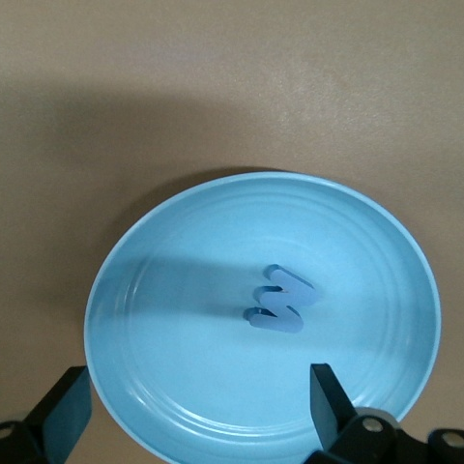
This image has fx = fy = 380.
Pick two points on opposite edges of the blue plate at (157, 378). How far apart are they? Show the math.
Real size ~ 19.0 cm
Edge pixels: (85, 318), (440, 318)
Size in the image = 440 - 85 = 355 px
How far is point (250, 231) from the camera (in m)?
0.206
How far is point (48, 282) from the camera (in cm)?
21.8
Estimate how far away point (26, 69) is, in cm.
18.4
